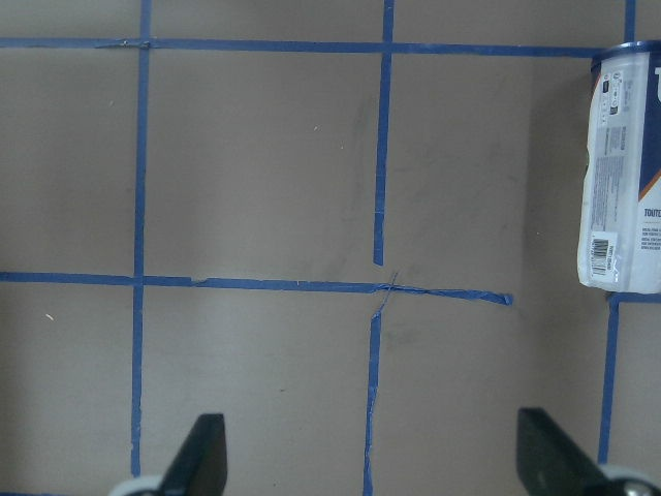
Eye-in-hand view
Please tell me how far I should go up or down in the gripper's frame to center on the can at (621, 216).
1. 60 mm down
2. 60 mm up
2
Determine if the end effector, advanced 200 mm along its pointing direction, would still be short of the can at (621, 216).
1. No
2. Yes
2
I need to line up with the can at (621, 216). How far sideways?
1. 231 mm to the left
2. 231 mm to the right
2
